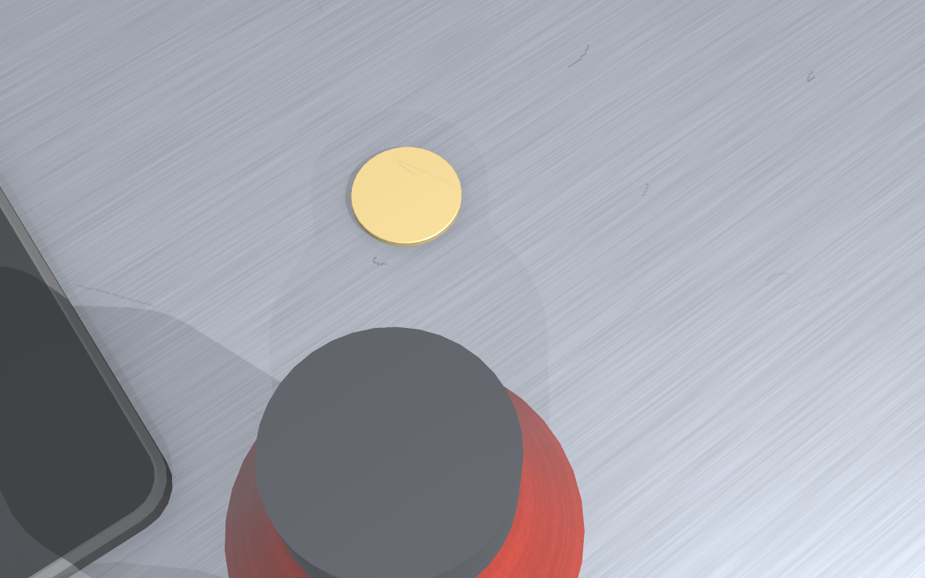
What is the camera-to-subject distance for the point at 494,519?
0.424 ft

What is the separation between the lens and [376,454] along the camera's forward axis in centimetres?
13.2

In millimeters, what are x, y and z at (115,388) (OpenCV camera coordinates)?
(-72, 20, 245)

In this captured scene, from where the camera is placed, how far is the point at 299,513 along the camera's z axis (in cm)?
13.0

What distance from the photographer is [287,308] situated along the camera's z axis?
0.261 meters

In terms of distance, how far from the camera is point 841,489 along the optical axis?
0.242 m

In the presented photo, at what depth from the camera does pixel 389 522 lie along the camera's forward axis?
0.129 metres

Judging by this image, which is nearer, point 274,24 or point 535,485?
point 535,485

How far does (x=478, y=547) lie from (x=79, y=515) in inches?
5.15

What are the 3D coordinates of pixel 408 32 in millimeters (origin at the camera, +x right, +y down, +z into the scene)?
(-13, -63, 292)

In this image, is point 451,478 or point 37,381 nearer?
point 451,478

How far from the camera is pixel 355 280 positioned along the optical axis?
0.864 feet

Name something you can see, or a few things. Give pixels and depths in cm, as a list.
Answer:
- coin (406, 196): 27.0 cm

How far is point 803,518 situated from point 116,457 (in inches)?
5.45

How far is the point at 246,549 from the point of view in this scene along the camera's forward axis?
15.4 cm

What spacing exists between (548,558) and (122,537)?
0.375 feet

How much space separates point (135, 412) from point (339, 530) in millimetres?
127

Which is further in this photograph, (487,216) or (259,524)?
(487,216)
